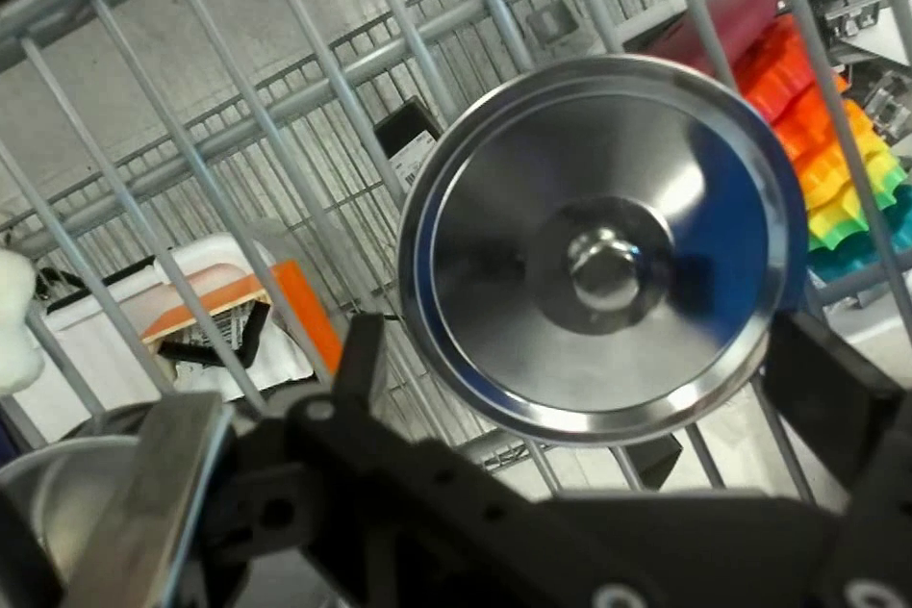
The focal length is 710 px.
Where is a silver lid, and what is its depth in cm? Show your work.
Position in the image: (604, 243)
Edge pixels: (498, 423), (704, 76)
Size in pixels = sqrt((704 - 498)^2 + (423 - 76)^2) = 404 px
Physical size ≈ 10.2 cm
Depth = focal length * physical size / size in pixels = 710 * 10.2 / 404 = 17.9 cm
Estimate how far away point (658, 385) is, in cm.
19.0
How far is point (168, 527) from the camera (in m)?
0.089
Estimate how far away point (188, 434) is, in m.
0.106
